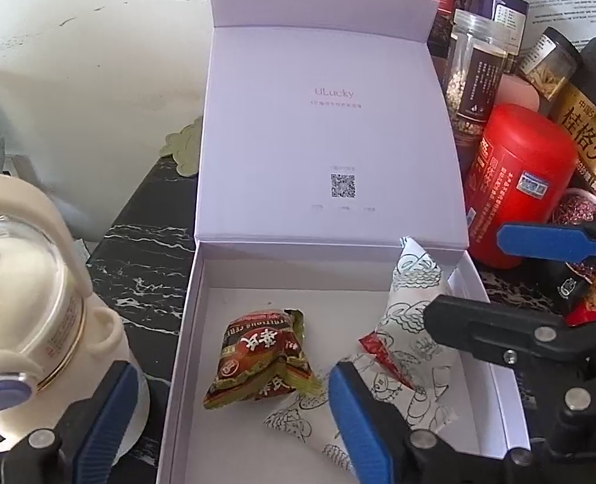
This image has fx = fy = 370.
i need the depth for the point at <310, 407>
In mm, please.
Answer: 204 millimeters.
What's the front-to-back distance from the red-brown snack packet at <260, 357> to the red canister at <518, 185>, relative to the camera? In mm, please.
Answer: 86 millimeters.
Give me the range from the camera to the open lavender box at <180, 392>. In mm, please.
Answer: 199 millimeters.
depth check: the point at <452, 301> vs the point at <296, 421>, which is farther
Answer: The point at <296, 421>.
Would you say the point at <455, 232> sits under 520 millimeters away from the camera? Write 1 for yes and 0 for no.
Answer: 1
In terms of distance to the camera, which is greater: the point at <301, 294> or the point at <159, 2>?
Answer: The point at <159, 2>.
